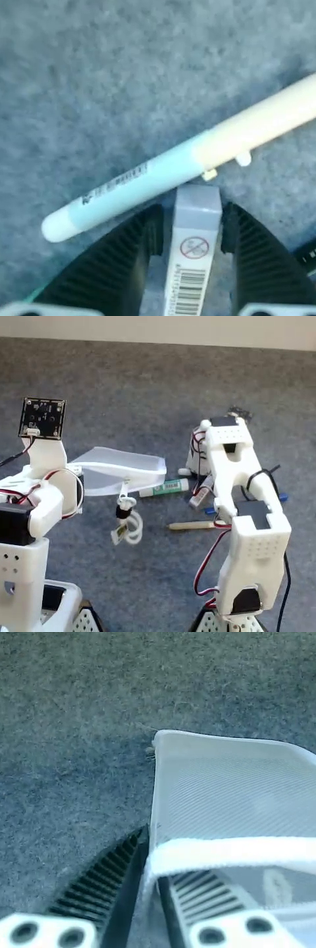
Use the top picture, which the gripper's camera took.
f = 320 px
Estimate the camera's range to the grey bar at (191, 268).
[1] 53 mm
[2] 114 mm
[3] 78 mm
[2]
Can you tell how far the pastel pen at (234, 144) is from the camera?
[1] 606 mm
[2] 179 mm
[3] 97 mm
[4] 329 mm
[3]
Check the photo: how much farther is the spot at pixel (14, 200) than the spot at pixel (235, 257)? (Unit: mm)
29 mm
